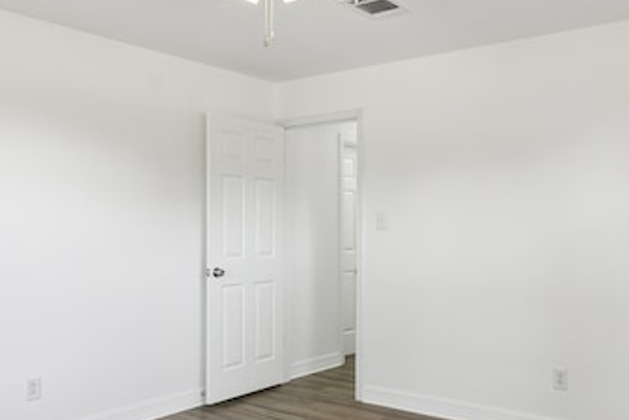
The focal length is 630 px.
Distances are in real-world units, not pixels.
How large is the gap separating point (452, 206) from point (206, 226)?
1.72 metres

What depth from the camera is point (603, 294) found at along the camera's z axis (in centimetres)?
338

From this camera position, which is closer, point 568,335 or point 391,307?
point 568,335

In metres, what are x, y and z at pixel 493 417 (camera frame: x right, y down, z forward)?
(1.13, 1.31, 3.79)

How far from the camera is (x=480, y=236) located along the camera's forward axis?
390 cm

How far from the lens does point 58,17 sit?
3.66 metres

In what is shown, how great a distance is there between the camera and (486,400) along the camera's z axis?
12.6ft

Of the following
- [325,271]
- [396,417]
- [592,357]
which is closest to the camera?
[592,357]

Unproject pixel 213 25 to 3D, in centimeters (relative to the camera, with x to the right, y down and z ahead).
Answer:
(-56, -105, 371)

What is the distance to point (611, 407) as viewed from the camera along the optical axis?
10.9 feet

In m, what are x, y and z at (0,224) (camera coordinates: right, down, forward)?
(-1.65, 0.09, 3.53)

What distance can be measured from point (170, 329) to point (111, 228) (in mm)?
808

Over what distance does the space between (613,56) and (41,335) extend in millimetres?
3569

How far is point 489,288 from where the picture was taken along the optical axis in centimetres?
384

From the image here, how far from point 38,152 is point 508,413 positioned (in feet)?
10.3

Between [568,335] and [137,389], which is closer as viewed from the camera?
[568,335]

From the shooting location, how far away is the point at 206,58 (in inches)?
175

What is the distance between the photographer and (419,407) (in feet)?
13.6

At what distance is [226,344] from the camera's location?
14.8ft

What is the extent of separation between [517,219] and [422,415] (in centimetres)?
147

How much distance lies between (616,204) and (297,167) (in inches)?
109

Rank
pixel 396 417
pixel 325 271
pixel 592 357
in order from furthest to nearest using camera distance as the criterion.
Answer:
pixel 325 271 → pixel 396 417 → pixel 592 357

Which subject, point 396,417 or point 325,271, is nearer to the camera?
point 396,417
